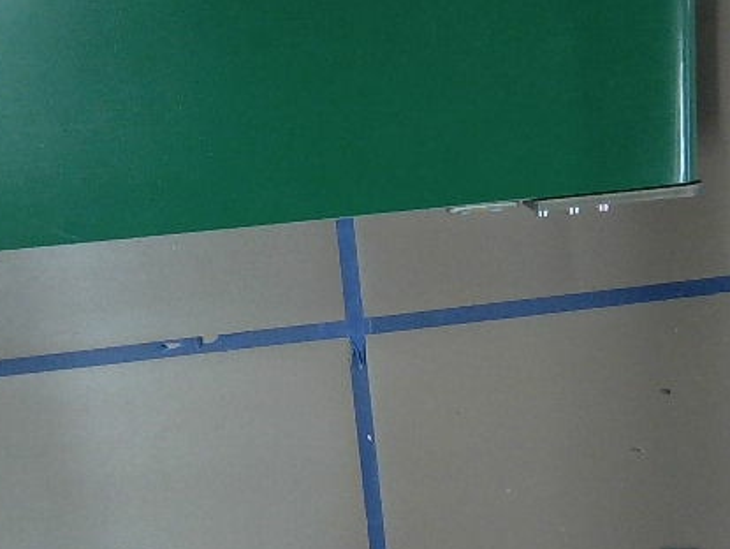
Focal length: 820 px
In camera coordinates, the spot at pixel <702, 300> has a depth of 0.470 m.
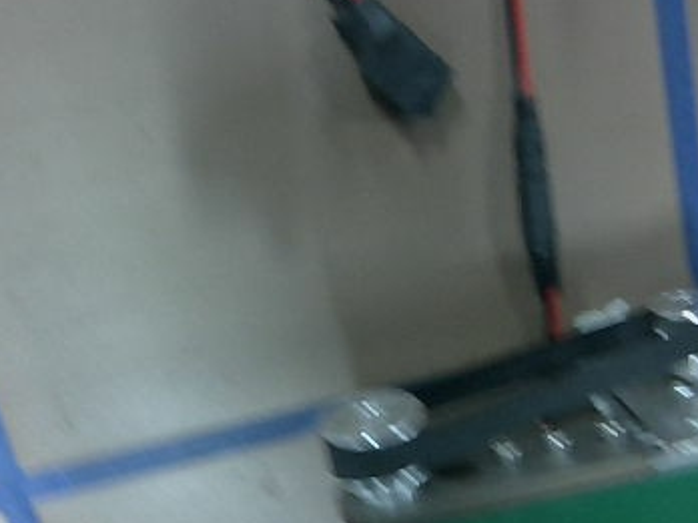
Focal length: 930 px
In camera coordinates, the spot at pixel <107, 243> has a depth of 0.286 m.
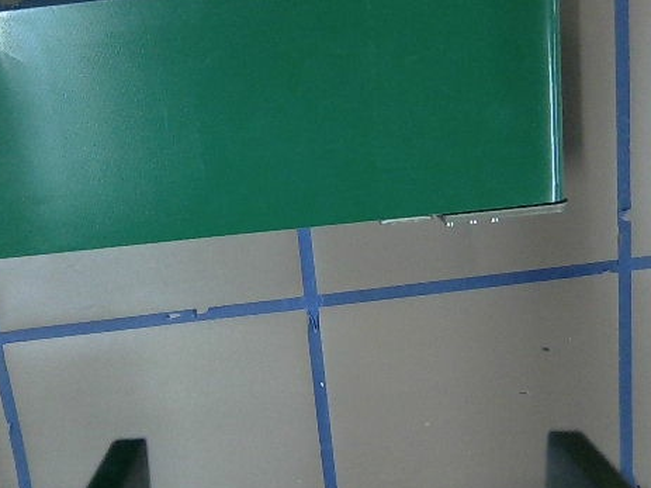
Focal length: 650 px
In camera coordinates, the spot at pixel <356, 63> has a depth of 0.390 m.
